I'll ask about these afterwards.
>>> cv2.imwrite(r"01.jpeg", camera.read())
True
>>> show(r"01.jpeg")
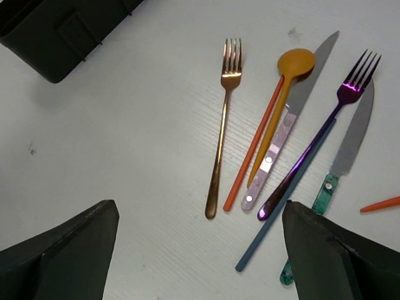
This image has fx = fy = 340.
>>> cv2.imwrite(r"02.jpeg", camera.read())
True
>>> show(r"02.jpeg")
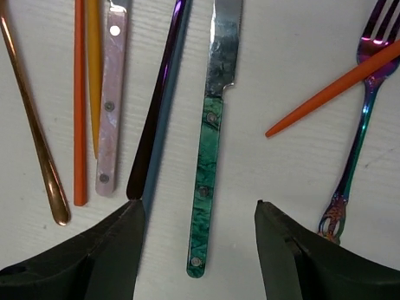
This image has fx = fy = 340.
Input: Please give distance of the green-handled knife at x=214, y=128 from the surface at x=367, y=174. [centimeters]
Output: 9.9 cm.
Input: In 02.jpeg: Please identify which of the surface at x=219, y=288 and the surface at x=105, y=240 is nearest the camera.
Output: The surface at x=105, y=240.
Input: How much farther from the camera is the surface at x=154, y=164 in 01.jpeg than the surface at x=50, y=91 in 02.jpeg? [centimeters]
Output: 16.6 cm.
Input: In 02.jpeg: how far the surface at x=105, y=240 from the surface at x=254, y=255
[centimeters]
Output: 14.5 cm.
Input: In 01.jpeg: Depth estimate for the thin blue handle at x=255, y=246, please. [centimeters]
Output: 33.0 cm.
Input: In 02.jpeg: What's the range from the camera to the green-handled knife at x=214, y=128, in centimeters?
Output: 21.0 cm.
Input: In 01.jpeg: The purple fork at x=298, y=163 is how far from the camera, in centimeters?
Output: 35.0 cm.
